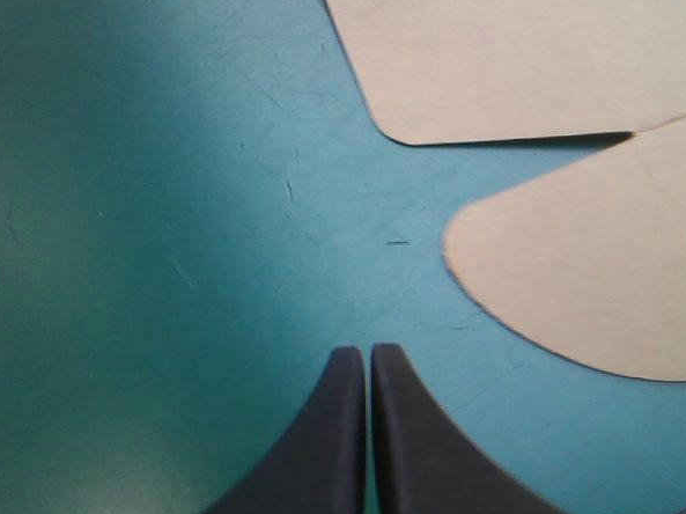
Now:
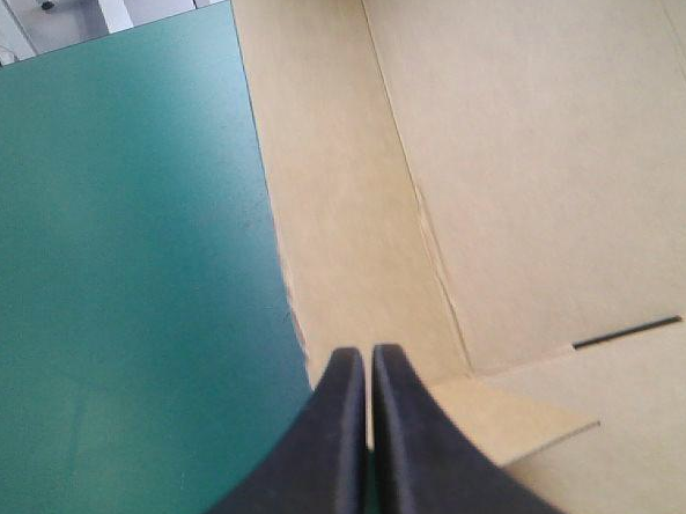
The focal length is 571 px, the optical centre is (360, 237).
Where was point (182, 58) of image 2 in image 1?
out of view
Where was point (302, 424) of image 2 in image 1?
on the gripper
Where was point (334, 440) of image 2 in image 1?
on the gripper
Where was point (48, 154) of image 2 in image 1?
out of view
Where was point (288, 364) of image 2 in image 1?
[156, 66]
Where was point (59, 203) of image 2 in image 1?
out of view
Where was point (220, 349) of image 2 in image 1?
[57, 44]
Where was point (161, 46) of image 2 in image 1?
out of view
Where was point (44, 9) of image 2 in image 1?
out of view
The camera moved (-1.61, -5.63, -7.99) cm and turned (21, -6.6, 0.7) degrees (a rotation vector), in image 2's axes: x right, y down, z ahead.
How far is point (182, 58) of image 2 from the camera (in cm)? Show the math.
Match in image 1: out of view, so can't triangulate
Estimated depth ≈ 61.5 cm
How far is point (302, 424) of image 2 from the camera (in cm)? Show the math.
Match in image 1: it moves with the camera, so can't triangulate
Estimated depth ≈ 8.6 cm
